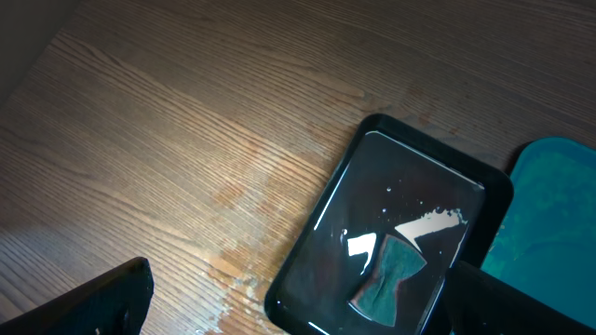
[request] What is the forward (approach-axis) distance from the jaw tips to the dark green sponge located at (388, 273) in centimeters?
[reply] 20cm.
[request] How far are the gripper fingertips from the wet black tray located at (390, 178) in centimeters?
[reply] 31cm.
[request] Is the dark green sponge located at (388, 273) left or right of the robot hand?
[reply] Right.
